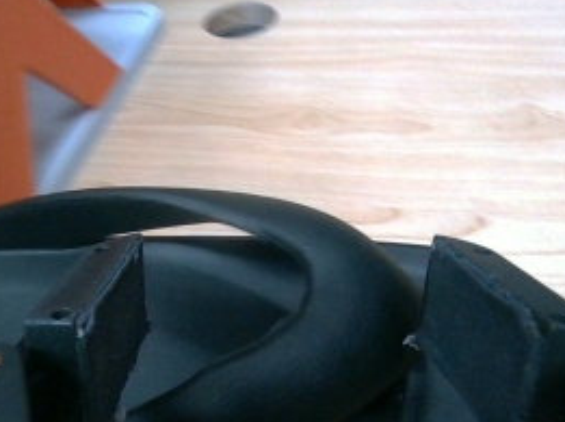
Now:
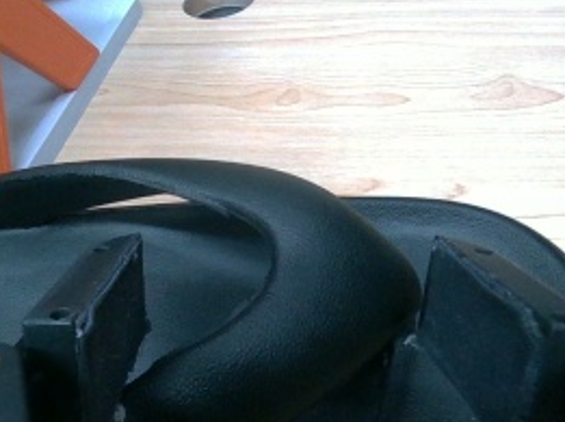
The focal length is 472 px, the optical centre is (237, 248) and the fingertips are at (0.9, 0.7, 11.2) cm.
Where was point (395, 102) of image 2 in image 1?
[415, 130]
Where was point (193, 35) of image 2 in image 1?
[215, 54]
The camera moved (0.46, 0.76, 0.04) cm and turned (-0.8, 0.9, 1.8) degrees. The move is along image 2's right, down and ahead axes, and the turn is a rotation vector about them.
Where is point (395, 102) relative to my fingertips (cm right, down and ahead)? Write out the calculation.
In image 1: (415, 130)
Lens distortion: small
Corrected for the turn = (415, 130) rotated by (0.8, -0.9, -1.8) degrees = (403, 118)
Disparity in y = 118 − 102 = 16 px
Pixels from centre = 118 − 248 = -130 px
Depth = (focal length × move down − pixels from centre × move ahead) / disparity = (472 × 0.76 − (-130) × 0.04) / 16 = (358.72 − (-5.2)) / 16 = 363.92 / 16 = 22.7 cm
Right of the camera = (x − centre x) × depth / focal length = (395 − 237) × 22.7 / 472 = 7.6 cm
Down from the camera = (y − centre y) × depth / focal length = (102 − 248) × 22.7 / 472 = -7.0 cm
Offset = (right, down, depth) − fingertips = (7.6, -7.0, 22.7) − (0.9, 0.7, 11.2) = (6.7, -7.7, 11.5) cm
Would the fingertips close on that exact spot? no
